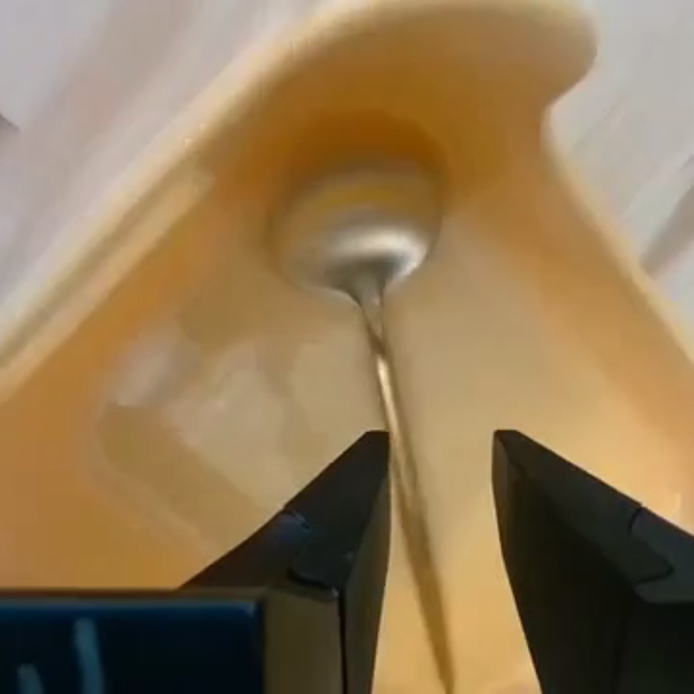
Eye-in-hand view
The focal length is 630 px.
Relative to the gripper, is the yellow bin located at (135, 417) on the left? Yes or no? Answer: Yes.
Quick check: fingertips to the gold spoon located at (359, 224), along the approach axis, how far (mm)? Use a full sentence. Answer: Ignoring sideways offset, the gold spoon located at (359, 224) is ahead of the fingertips along the approach axis by 54 mm.
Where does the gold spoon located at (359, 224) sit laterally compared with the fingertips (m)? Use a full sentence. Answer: Compared with the fingertips, the gold spoon located at (359, 224) sits off to the side by 0.018 m to the left.
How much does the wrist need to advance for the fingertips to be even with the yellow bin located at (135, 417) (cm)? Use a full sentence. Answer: Along where the gripper points, the separation between its tips and the yellow bin located at (135, 417) is 5.0 cm.
